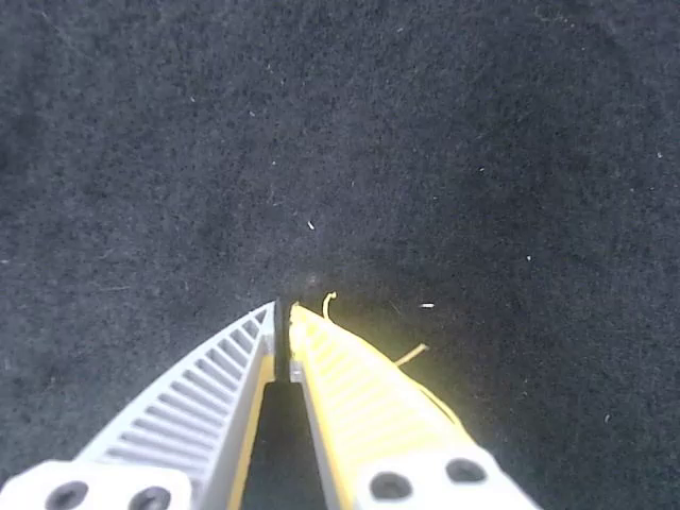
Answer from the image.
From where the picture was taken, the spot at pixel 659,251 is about 0.14 meters away.
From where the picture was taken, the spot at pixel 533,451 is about 0.14 meters away.
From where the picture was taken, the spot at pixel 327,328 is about 0.11 meters away.
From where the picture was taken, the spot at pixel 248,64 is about 0.13 meters away.
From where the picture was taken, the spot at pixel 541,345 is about 0.14 meters away.
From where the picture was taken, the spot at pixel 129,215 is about 0.12 meters away.
